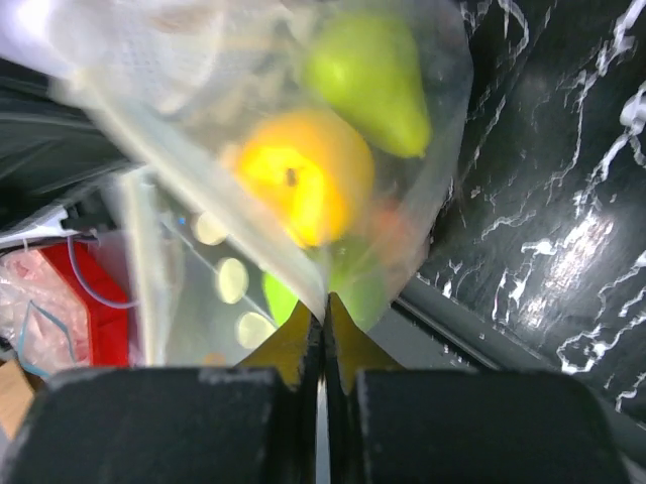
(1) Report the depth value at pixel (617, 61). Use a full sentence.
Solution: The estimated depth of pixel (617, 61) from the camera is 0.233 m.
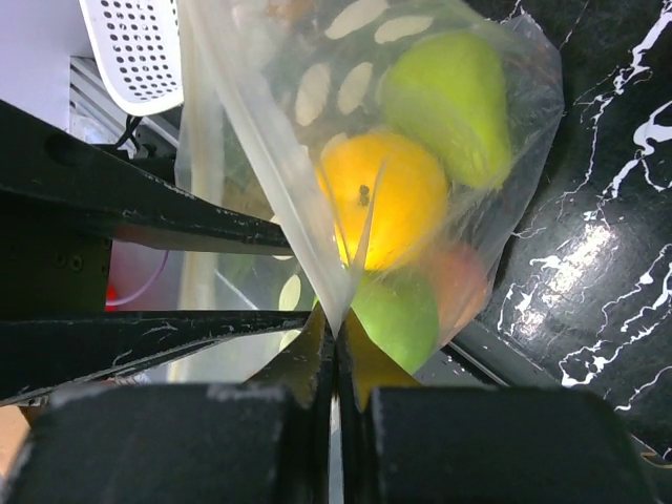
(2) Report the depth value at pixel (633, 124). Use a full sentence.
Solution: The estimated depth of pixel (633, 124) from the camera is 0.252 m.
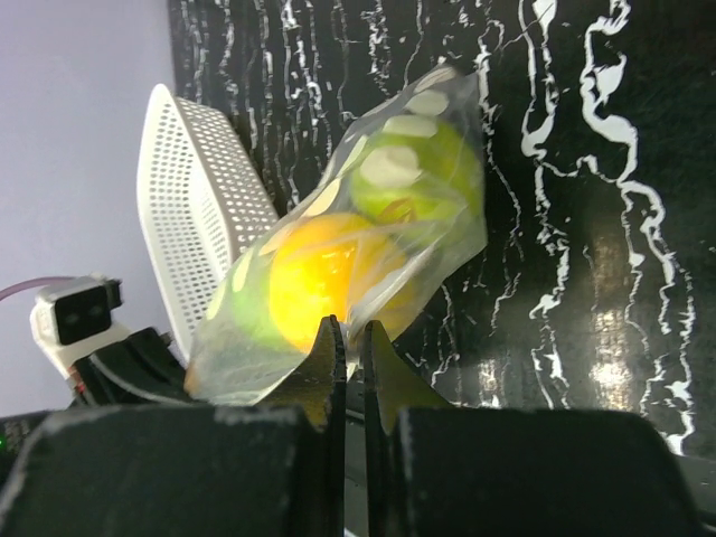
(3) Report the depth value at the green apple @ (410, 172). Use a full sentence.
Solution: The estimated depth of the green apple @ (410, 172) from the camera is 0.206 m.
